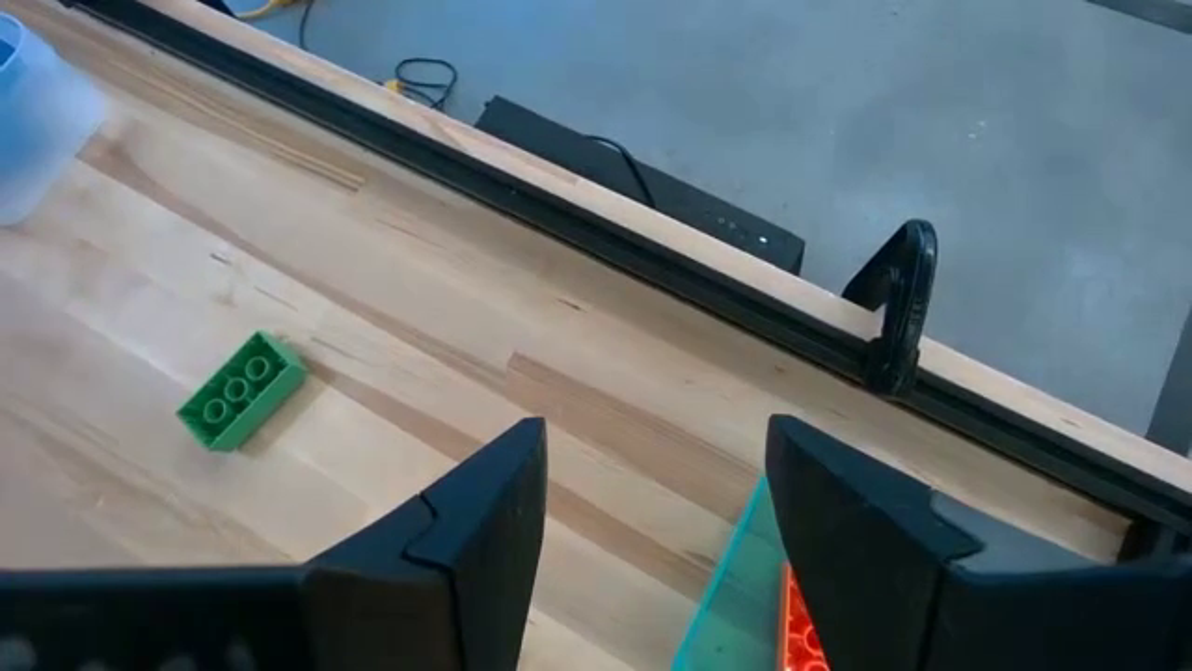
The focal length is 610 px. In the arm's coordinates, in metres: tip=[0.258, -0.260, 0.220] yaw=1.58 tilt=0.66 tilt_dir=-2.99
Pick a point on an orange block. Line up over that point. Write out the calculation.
Orange block: pixel (792, 634)
Where the gripper would land: (673, 493)
Gap right in the picture ≈ 0.056 m
Gap up in the picture ≈ -0.069 m
Picture right, in the arm's axes = (cos(yaw), sin(yaw)) = (cos(1.58), sin(1.58)) = (-0.009, 1.000)
Picture up, in the arm's axes = (-sin(yaw), cos(yaw)) = (-1.000, -0.009)
Move = gap right × picture right + gap up × picture up = 0.056 × (-0.009, 1.000) + (-0.069) × (-1.000, -0.009) = (0.068, 0.057) m
Goal = tip + move = (0.258, -0.260) + (0.068, 0.057) = (0.326, -0.203) m
Length of the move = √(0.068² + 0.057²) = 0.089 m
Lined up already (within 0.02 m)? 0.089 ≥ 0.02, so no
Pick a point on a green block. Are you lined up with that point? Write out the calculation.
Green block: pixel (257, 379)
Where the gripper would land: (673, 493)
Gap right in the picture ≈ -0.233 m
Gap up in the picture ≈ 0.061 m
Picture right, in the arm's axes = (cos(yaw), sin(yaw)) = (cos(1.58), sin(1.58)) = (-0.009, 1.000)
Picture up, in the arm's axes = (-sin(yaw), cos(yaw)) = (-1.000, -0.009)
Move = gap right × picture right + gap up × picture up = -0.233 × (-0.009, 1.000) + 0.061 × (-1.000, -0.009) = (-0.059, -0.234) m
Goal = tip + move = (0.258, -0.260) + (-0.059, -0.234) = (0.199, -0.494) m
Length of the move = √((-0.059)² + (-0.234)²) = 0.241 m
Lined up (within 0.02 m)? 0.241 ≥ 0.02, so no
